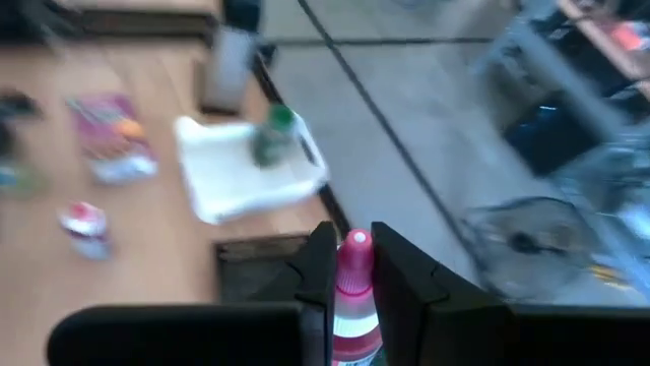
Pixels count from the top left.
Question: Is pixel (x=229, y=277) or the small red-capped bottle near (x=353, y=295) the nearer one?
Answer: The small red-capped bottle near (x=353, y=295).

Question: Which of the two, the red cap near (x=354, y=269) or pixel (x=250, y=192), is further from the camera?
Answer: Pixel (x=250, y=192).

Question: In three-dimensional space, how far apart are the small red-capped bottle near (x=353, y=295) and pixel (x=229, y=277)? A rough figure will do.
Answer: 0.39 m.

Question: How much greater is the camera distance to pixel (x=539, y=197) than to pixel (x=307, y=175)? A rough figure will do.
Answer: 1.11 m.

